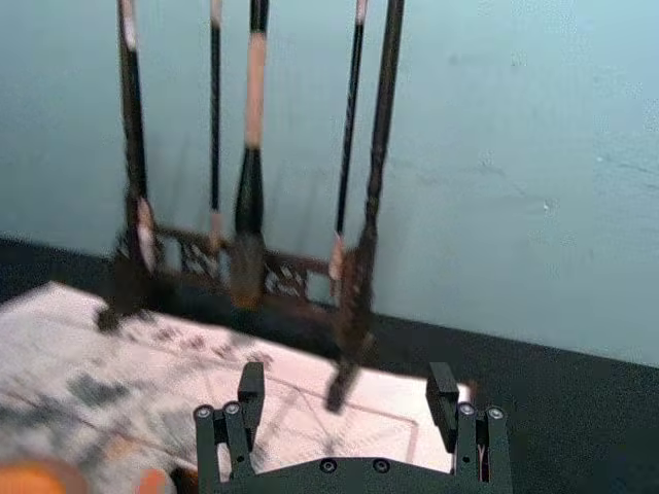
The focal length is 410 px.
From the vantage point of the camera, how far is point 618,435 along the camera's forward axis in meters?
0.32

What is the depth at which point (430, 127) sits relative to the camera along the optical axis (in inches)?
16.56

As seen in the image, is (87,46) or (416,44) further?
(87,46)

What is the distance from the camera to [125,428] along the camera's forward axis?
293 mm

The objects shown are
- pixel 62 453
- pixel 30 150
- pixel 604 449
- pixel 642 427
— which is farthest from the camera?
pixel 30 150

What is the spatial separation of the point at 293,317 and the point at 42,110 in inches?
18.10

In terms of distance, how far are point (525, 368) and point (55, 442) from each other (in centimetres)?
40.4

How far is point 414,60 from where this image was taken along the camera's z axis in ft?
1.34

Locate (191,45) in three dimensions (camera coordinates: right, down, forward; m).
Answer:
(-0.158, -0.235, 0.469)

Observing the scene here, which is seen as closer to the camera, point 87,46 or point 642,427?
point 642,427

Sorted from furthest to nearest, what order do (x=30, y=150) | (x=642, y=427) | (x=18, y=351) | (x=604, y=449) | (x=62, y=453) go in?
(x=30, y=150)
(x=18, y=351)
(x=642, y=427)
(x=604, y=449)
(x=62, y=453)

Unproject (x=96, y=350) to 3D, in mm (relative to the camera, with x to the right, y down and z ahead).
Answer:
(-218, 98, 380)

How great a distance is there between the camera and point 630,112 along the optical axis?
0.37 meters

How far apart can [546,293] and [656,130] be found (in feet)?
0.60

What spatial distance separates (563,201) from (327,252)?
25.7 cm

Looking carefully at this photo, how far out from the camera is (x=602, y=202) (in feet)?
1.29

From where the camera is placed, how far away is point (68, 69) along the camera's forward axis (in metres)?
0.53

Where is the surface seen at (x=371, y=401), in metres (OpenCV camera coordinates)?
(0.037, 0.130, 0.339)

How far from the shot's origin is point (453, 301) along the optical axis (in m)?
0.46

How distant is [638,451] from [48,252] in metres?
0.72

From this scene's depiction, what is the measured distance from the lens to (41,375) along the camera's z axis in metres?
0.34

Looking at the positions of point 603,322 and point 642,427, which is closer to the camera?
point 642,427

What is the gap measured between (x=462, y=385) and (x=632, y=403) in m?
0.15
